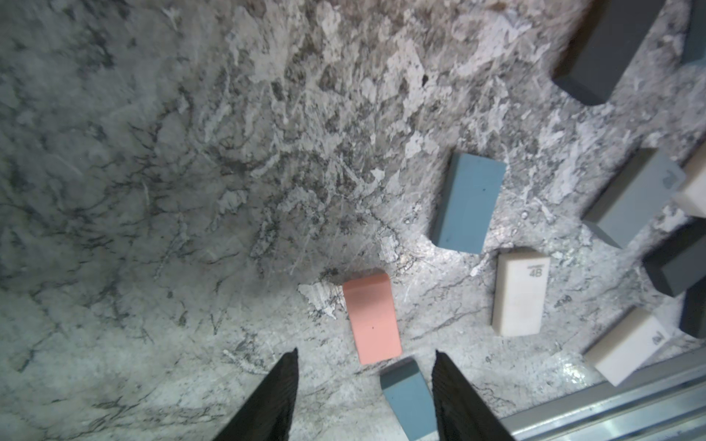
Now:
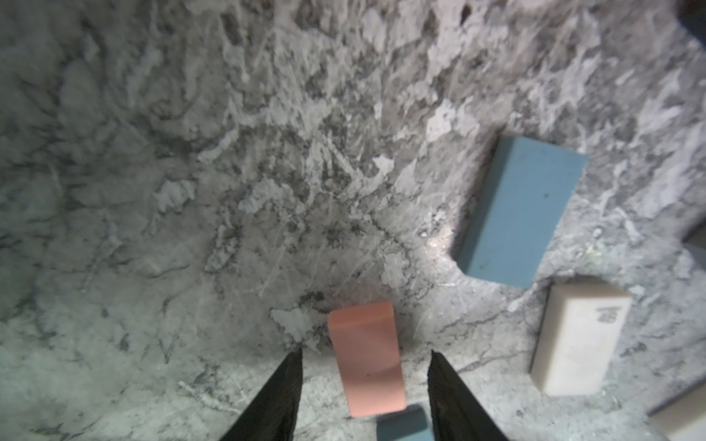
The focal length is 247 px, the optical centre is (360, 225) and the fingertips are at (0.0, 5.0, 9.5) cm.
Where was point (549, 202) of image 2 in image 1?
[486, 194]
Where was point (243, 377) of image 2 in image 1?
[275, 343]
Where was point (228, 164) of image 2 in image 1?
[271, 177]
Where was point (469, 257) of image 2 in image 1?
[438, 236]
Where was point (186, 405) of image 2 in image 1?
[228, 371]
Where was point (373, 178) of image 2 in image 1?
[371, 183]
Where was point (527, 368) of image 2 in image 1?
[489, 320]
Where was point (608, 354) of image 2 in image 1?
[541, 300]
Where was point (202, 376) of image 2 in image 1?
[242, 343]
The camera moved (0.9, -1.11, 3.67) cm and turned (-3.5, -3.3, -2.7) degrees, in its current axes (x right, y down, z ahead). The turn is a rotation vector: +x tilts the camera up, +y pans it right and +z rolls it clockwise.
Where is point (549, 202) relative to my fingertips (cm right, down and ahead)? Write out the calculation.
Match in image 1: (486, 194)
Lens distortion: small
Without the rotation = (486, 194) rotated by (3.5, 3.3, 2.7) degrees = (508, 184)
Disparity in x = 508 - 549 = -41 px
Pixels from centre = 508 - 360 = 148 px
Depth = (focal length · move right - pixels from centre · move ahead) / disparity = (247 · 0.9 - 148 · 3.67) / (-41) = (222.3 - 543.16) / (-41) = -320.86 / (-41) = 7.8 cm
Right of the camera = (x - centre x) · depth / focal length = (549 - 360) · 7.8 / 247 = 6.0 cm
Down from the camera = (y - centre y) · depth / focal length = (202 - 225) · 7.8 / 247 = -0.7 cm
Offset = (right, down, depth) - fingertips = (6.0, -0.7, 7.8) - (0.0, 5.0, 9.5) = (6.0, -5.7, -1.7) cm
If I closed now, would that point be between the fingertips? no
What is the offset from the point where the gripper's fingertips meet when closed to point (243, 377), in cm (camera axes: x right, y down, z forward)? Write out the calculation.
Match in image 1: (275, 343)
Lens distortion: small
Without the rotation = (275, 343) rotated by (3.5, 3.3, 2.7) degrees = (288, 319)
Disparity in y = 319 - 377 = -58 px
Pixels from centre = 319 - 225 = 94 px
Depth = (focal length · move down - pixels from centre · move ahead) / disparity = (247 · (-1.11) - 94 · 3.67) / (-58) = (-274.17 - 344.98) / (-58) = -619.15 / (-58) = 10.7 cm
Right of the camera ≈ -5.1 cm
Down from the camera ≈ 6.2 cm
Offset = (right, down, depth) - fingertips = (-5.1, 6.2, 10.7) - (0.0, 5.0, 9.5) = (-5.1, 1.2, 1.2) cm
If I closed now, would that point be between the fingertips? no
